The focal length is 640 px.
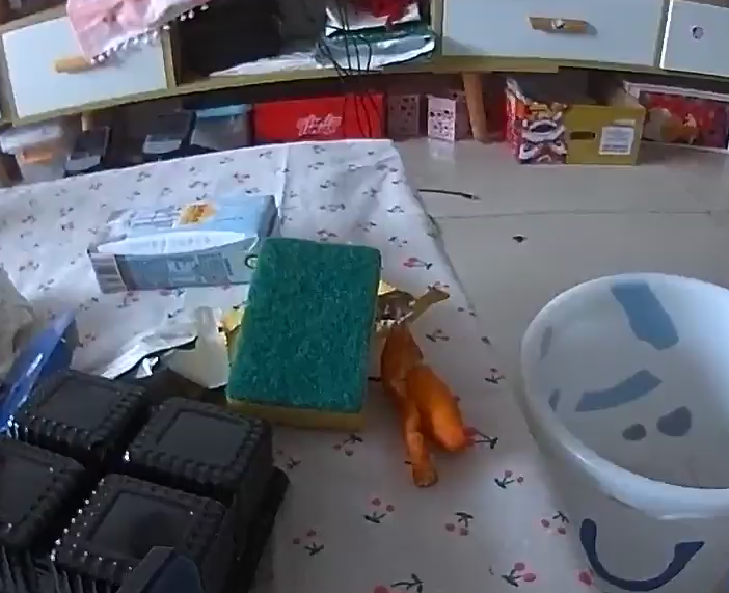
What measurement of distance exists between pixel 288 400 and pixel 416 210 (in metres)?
0.242

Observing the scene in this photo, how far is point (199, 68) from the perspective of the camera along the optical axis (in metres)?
1.263

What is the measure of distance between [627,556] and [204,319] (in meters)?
0.260

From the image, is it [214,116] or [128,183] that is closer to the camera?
[128,183]

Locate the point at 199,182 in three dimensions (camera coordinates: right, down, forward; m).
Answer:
(-0.138, -0.096, 0.518)

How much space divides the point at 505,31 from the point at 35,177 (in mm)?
1082

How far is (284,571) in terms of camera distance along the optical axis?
22.5 cm

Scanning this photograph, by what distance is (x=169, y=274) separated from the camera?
38.5cm

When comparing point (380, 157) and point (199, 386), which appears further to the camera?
point (380, 157)

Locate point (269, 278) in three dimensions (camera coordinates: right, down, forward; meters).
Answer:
(-0.044, -0.009, 0.296)

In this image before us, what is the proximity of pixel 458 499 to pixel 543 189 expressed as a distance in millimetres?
1018

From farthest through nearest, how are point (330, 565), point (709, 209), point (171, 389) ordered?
point (709, 209) → point (171, 389) → point (330, 565)

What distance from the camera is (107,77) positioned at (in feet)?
3.930

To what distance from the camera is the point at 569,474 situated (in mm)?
288

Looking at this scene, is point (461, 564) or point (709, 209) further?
point (709, 209)

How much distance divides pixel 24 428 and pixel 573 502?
0.260m

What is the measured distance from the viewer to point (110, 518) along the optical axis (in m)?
0.179

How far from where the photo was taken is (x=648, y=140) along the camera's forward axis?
4.492 feet

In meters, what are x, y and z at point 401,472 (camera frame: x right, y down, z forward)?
(0.015, 0.075, 0.266)

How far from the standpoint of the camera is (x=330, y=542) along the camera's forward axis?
0.236 m

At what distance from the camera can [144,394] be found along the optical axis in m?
0.246

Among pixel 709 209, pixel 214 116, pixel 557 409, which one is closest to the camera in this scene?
pixel 557 409

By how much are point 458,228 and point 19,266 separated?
2.490ft
